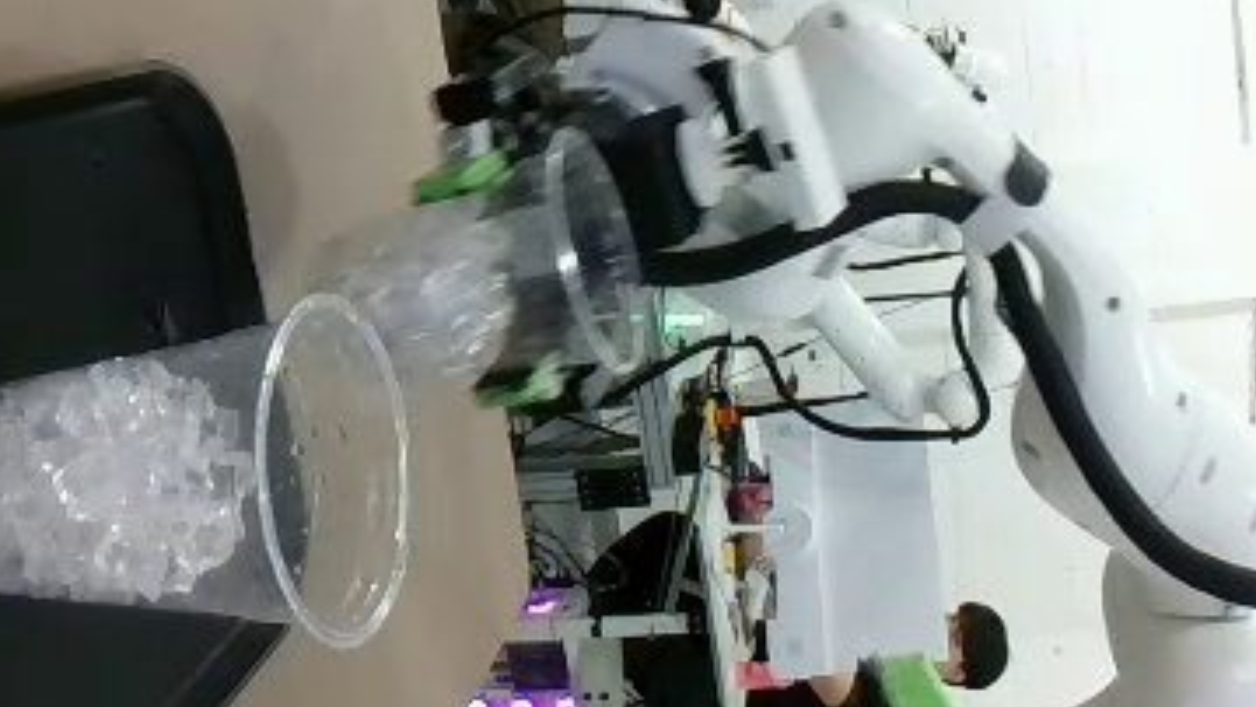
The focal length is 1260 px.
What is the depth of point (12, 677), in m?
0.410
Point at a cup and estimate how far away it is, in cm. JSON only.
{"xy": [222, 474], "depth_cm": 29.4}
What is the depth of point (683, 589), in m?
2.923
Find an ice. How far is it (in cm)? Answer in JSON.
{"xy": [99, 481], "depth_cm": 30.9}
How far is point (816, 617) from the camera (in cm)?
261.4
